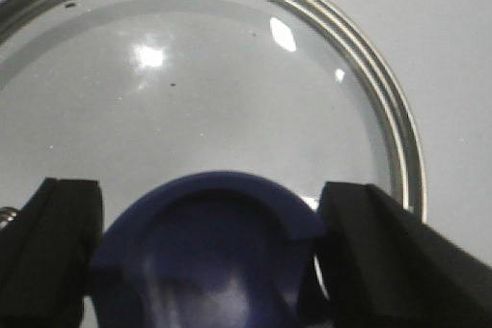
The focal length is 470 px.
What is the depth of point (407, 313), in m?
0.078
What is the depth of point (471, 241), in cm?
19.3
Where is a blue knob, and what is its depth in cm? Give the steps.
Pixel: (207, 275)
Edges: (91, 265), (313, 265)
Size in the image = 313 - 91 = 222 px
Physical size ≈ 4.7 cm
Distance from the camera = focal length × physical size / size in the image = 470 × 4.7 / 222 = 10.0 cm
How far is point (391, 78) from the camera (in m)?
0.180
